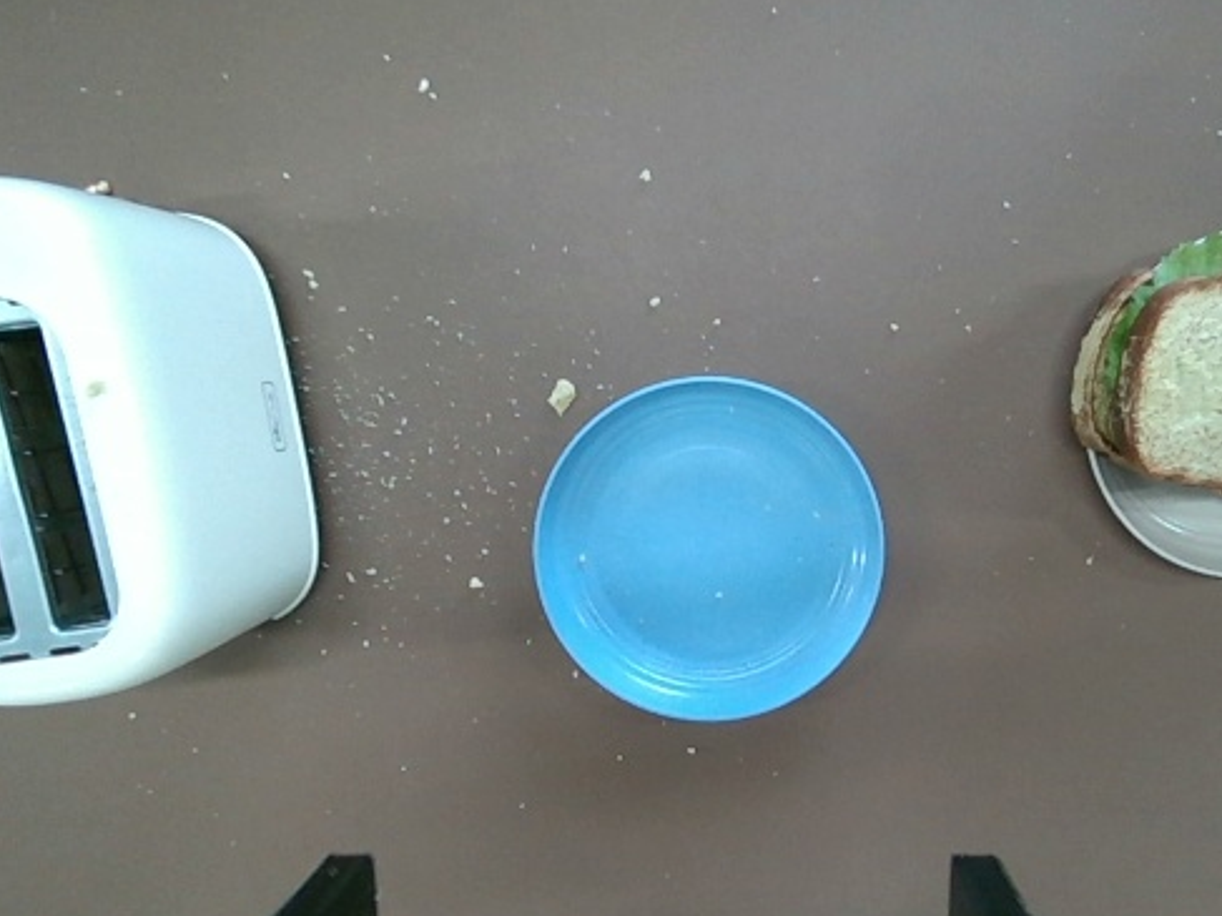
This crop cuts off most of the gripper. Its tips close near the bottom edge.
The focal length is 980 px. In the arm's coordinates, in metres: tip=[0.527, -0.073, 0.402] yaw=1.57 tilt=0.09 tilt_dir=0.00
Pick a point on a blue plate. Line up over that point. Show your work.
Blue plate: at (711, 515)
Where the gripper would land: (710, 494)
Gap right in the image ≈ 0.001 m
Gap up in the image ≈ -0.012 m
Image right, in the arm's axes = (cos(yaw), sin(yaw)) = (cos(1.57), sin(1.57)) = (0.001, 1.000)
Image up, in the arm's axes = (-sin(yaw), cos(yaw)) = (-1.000, 0.001)
Move = gap right × image right + gap up × image up = 0.001 × (0.001, 1.000) + (-0.012) × (-1.000, 0.001) = (0.012, 0.001) m
Goal = tip + move = (0.527, -0.073) + (0.012, 0.001) = (0.539, -0.072) m
Distance to move = √(0.012² + 0.001²) = 0.012 m
Already lined up (within 0.02 m)? 0.012 < 0.02, so yes
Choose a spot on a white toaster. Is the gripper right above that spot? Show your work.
White toaster: at (114, 485)
Where the gripper would land: (710, 494)
Gap right in the image ≈ -0.243 m
Gap up in the image ≈ 0.034 m
Image right, in the arm's axes = (cos(yaw), sin(yaw)) = (cos(1.57), sin(1.57)) = (0.001, 1.000)
Image up, in the arm's axes = (-sin(yaw), cos(yaw)) = (-1.000, 0.001)
Move = gap right × image right + gap up × image up = -0.243 × (0.001, 1.000) + 0.034 × (-1.000, 0.001) = (-0.034, -0.243) m
Goal = tip + move = (0.527, -0.073) + (-0.034, -0.243) = (0.493, -0.316) m
Distance to move = √((-0.034)² + (-0.243)²) = 0.245 m
Lined up (within 0.02 m)? 0.245 ≥ 0.02, so no
